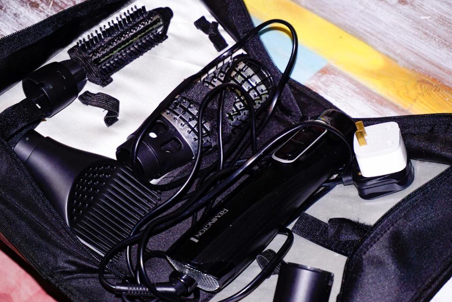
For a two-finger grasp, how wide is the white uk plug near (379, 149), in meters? 0.048 m
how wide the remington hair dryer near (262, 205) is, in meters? 0.056 m
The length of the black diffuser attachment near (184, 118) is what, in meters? 0.173 m
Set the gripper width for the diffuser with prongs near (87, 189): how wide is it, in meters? 0.077 m
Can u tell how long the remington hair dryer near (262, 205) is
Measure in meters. 0.213 m
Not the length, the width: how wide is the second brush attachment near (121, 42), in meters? 0.049 m
